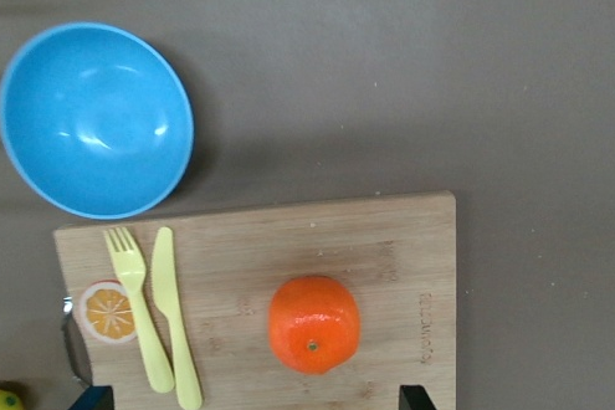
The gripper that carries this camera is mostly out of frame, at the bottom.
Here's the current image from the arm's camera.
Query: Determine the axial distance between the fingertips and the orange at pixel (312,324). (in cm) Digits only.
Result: 18.4
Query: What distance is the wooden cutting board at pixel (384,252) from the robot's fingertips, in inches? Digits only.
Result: 9.8
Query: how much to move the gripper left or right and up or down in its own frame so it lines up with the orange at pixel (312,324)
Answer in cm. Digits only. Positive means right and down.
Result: [2.7, 3.5]
